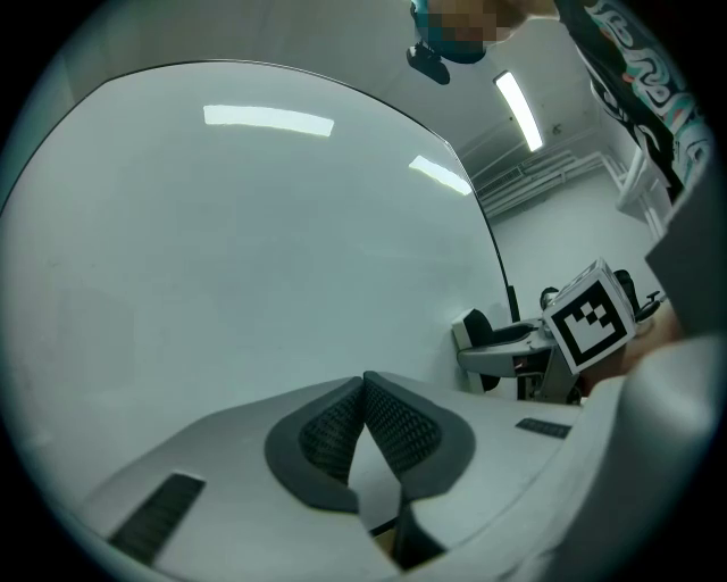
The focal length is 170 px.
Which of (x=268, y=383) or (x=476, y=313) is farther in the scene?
(x=476, y=313)

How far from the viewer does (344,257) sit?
16.4cm

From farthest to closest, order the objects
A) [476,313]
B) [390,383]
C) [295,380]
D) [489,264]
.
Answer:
[489,264] → [476,313] → [295,380] → [390,383]

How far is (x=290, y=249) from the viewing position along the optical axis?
0.458ft

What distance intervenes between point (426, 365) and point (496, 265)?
0.369m

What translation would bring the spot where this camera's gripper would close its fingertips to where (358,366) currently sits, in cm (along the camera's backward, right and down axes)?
(-3.4, -1.2, 1.5)

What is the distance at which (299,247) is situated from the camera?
144 millimetres

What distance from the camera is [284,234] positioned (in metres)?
0.140

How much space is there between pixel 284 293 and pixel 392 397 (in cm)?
10.6

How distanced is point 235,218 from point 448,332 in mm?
269

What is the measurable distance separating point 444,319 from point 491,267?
0.834 feet

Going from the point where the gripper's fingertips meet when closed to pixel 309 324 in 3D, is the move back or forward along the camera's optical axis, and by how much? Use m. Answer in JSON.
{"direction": "forward", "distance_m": 0.023}

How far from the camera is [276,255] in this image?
133 mm

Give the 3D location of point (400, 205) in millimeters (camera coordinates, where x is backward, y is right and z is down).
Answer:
(-230, 54, -122)

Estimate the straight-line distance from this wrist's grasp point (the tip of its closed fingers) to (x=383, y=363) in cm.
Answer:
5.1

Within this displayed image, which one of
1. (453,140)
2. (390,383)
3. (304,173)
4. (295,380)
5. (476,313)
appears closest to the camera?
(390,383)

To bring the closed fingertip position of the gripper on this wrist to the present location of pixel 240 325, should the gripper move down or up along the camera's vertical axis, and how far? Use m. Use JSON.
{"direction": "up", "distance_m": 0.027}

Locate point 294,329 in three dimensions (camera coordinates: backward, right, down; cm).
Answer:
(-12.7, -5.3, 3.1)

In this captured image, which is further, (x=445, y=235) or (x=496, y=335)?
(x=445, y=235)

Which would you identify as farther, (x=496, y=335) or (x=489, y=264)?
(x=489, y=264)

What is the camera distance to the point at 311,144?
180 mm

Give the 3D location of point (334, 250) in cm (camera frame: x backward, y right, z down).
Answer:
(-16.0, -2.8, -3.8)

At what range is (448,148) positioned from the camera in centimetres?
47.6

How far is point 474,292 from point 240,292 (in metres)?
0.334

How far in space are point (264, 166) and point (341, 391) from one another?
8.46 inches

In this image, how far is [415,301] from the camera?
0.644 ft

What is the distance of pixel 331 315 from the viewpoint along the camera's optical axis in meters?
0.144
